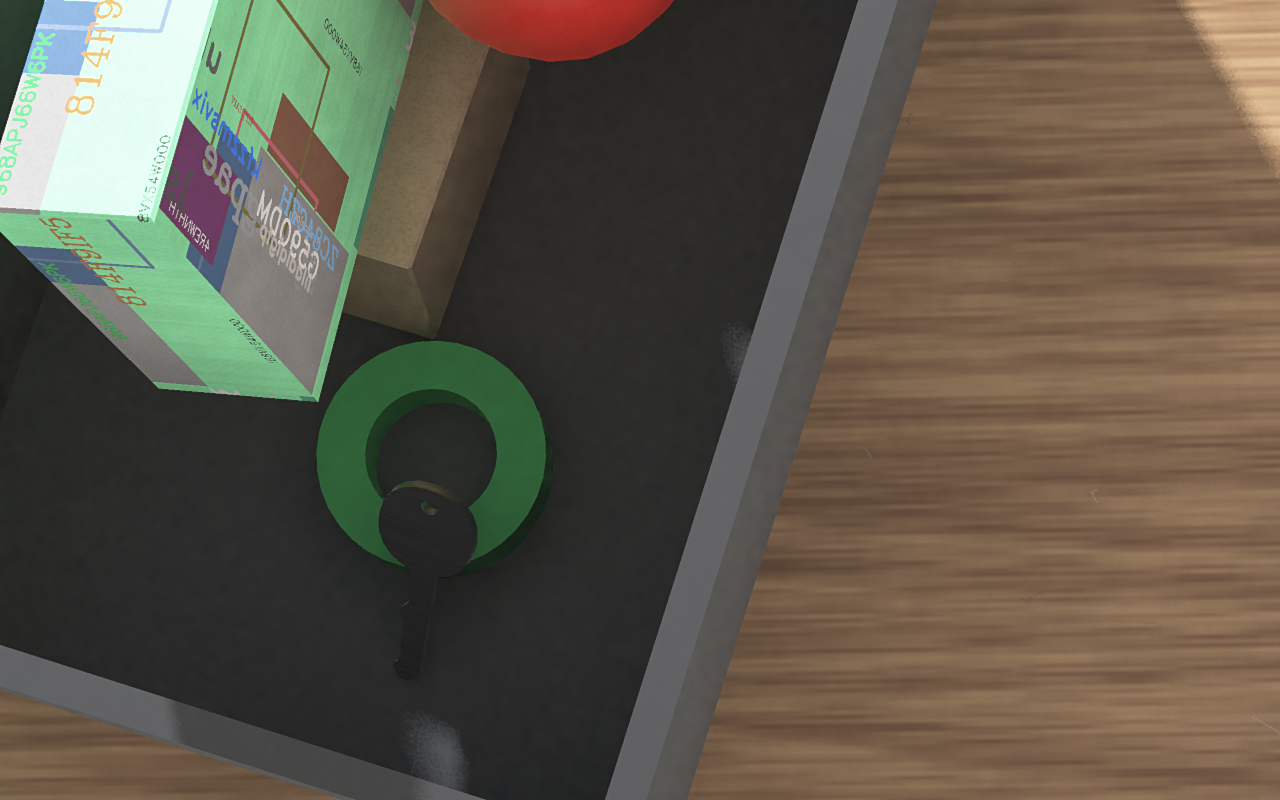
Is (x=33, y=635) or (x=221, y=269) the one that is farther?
(x=33, y=635)

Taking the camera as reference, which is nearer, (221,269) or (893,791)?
(221,269)

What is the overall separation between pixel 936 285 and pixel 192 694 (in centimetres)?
20.9

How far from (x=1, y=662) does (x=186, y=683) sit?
0.118 metres

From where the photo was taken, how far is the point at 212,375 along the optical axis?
699 mm

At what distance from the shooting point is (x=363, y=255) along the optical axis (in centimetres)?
74.3

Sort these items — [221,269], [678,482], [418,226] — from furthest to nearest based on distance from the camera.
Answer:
[678,482]
[418,226]
[221,269]

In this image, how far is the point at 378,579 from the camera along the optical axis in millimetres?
794

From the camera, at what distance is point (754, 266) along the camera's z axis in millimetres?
802

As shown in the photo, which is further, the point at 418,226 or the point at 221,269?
the point at 418,226

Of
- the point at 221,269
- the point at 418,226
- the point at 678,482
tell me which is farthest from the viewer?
the point at 678,482

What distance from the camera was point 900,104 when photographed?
2.611ft

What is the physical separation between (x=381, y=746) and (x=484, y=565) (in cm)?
5.1

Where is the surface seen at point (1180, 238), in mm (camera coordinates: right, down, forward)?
(133, -40, 799)

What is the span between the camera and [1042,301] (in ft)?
2.621

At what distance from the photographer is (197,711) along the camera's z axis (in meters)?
0.673

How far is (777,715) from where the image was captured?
785 mm

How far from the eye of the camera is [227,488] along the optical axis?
80.1 centimetres

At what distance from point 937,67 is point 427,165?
14.2 cm

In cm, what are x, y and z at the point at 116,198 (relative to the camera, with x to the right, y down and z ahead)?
(-10.2, -3.9, 63.0)

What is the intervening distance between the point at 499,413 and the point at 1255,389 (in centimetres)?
18.5

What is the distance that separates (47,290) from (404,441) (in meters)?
0.099

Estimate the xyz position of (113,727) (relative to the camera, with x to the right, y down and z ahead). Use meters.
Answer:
(-0.129, 0.080, 0.795)
